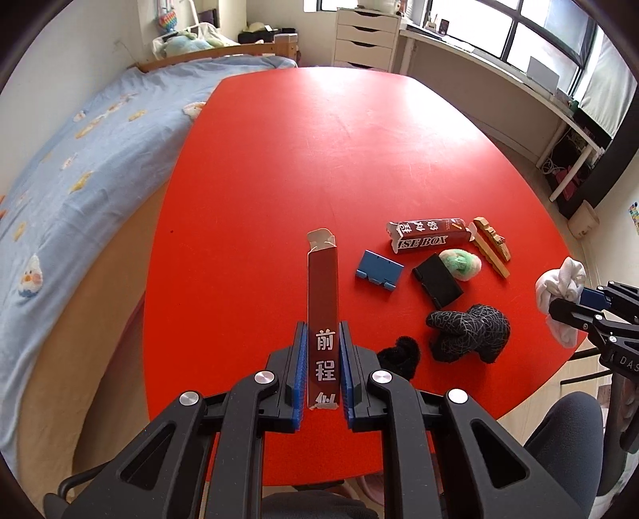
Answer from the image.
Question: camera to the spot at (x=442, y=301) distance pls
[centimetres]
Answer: 17.2 cm.

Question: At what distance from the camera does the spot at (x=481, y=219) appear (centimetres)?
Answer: 22.2 cm.

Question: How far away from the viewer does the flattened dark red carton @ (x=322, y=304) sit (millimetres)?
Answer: 116 mm.

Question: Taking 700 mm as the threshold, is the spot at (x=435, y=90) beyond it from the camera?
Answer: Yes.

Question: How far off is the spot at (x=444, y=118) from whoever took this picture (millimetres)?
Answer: 363 mm.

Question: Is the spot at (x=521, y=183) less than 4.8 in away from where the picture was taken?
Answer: No.

